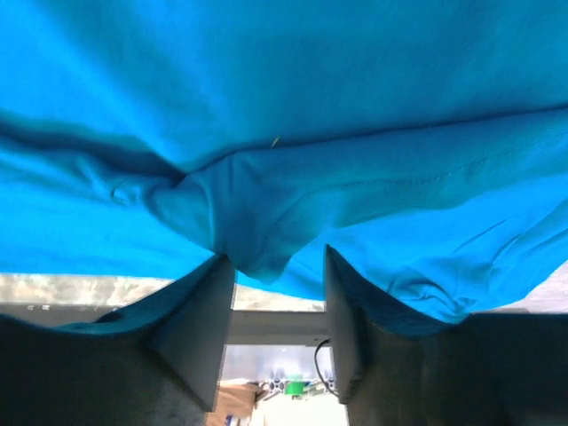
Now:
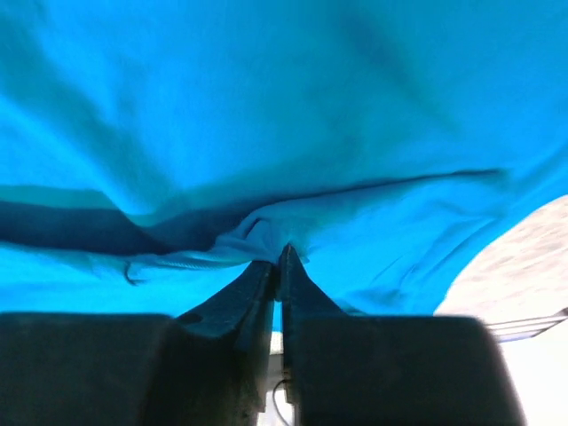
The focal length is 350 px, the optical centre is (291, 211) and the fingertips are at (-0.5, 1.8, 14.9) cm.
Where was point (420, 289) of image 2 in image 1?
[518, 265]
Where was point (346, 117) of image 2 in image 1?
out of view
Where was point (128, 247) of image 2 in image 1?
[137, 162]
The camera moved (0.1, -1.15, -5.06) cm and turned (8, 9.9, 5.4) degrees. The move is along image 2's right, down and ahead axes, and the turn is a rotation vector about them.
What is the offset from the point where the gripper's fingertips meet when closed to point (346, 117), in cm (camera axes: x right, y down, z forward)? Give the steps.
In image 1: out of view, so can't triangulate
Depth by eye ≈ 13.4 cm
Right of the camera = (x − centre x) × depth ÷ focal length = (346 − 291) × 13.4 ÷ 350 = 2.1 cm
Down from the camera = (y − centre y) × depth ÷ focal length = (117 − 211) × 13.4 ÷ 350 = -3.6 cm
From the fingertips = (right, down, depth) − fingertips = (2.1, -3.6, 13.4) − (-0.5, 1.8, 14.9) = (2.6, -5.4, -1.5) cm
Between the fingers? no
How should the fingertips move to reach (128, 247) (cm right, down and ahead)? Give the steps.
In image 1: (137, 162)
Lens distortion: small
Corrected for the turn = (137, 162) rotated by (-8, -9.9, -5.4) degrees = (57, 228)
Parallax in x = 57 − 128 = -71 px
Pixels from centre = 57 − 291 = -234 px
Depth = (focal length × move right − pixels from centre × move ahead) ÷ parallax = (350 × 0.1 − (-234) × (-5.06)) ÷ (-71) = (35 − 1184.04) ÷ (-71) = -1149.04 ÷ (-71) = 16.2 cm
Right of the camera = (x − centre x) × depth ÷ focal length = (128 − 291) × 16.2 ÷ 350 = -7.5 cm
Down from the camera = (y − centre y) × depth ÷ focal length = (247 − 211) × 16.2 ÷ 350 = 1.7 cm
From the fingertips = (right, down, depth) − fingertips = (-7.5, 1.7, 16.2) − (-0.5, 1.8, 14.9) = (-7.0, -0.1, 1.3) cm
Between the fingers? no
